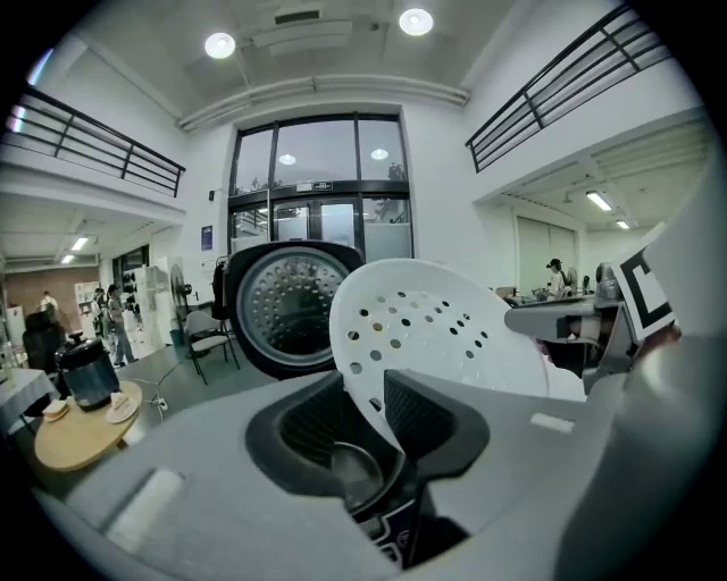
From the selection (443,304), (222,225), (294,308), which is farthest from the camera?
(222,225)

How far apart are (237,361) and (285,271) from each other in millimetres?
2488

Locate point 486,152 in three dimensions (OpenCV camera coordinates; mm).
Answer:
(2200, -2392, 2140)

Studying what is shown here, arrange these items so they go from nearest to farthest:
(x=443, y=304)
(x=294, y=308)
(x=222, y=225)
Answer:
(x=443, y=304) < (x=294, y=308) < (x=222, y=225)

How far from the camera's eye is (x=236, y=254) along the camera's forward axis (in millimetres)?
235

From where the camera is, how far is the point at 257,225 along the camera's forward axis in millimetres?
2769

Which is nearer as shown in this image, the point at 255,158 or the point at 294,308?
the point at 294,308

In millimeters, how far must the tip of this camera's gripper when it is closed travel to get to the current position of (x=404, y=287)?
80

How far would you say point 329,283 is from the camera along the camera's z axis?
307 mm

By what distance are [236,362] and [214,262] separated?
1.910 meters

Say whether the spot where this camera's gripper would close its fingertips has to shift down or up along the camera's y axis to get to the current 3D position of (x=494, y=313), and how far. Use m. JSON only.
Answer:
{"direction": "up", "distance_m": 0.027}

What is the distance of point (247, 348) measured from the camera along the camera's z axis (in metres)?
0.267

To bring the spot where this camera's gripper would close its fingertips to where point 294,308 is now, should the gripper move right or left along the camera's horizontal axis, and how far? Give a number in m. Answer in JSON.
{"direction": "left", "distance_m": 0.130}

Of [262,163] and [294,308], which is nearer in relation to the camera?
[294,308]

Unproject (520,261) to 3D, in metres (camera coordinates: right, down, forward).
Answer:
(3.351, -0.556, 2.828)

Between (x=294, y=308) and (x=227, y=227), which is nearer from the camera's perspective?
(x=294, y=308)

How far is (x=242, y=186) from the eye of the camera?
104.43 inches

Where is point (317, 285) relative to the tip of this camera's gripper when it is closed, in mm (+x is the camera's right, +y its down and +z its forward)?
(-88, -58, 192)

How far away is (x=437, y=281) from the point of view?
6.35 inches

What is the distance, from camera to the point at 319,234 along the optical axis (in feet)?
9.459

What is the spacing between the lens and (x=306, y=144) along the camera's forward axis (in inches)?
104.47

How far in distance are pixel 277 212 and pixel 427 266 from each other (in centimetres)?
333.3

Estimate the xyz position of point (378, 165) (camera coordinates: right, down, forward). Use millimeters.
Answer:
(316, -2301, 2794)

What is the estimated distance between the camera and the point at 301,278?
0.956ft

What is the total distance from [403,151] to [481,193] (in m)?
1.661

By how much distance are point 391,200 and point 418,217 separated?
63.2 cm

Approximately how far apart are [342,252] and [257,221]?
3.322m
